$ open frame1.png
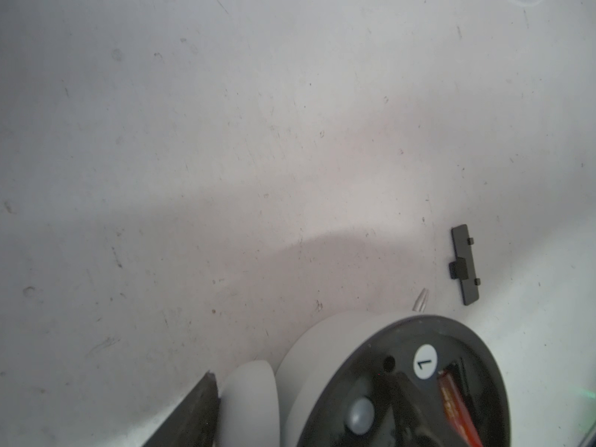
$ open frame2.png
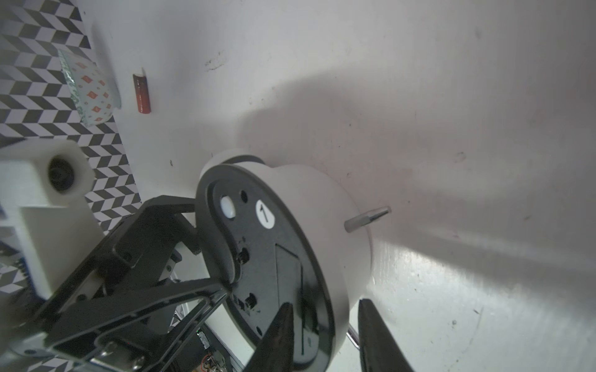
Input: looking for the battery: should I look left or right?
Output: left
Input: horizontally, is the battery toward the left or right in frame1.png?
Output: right
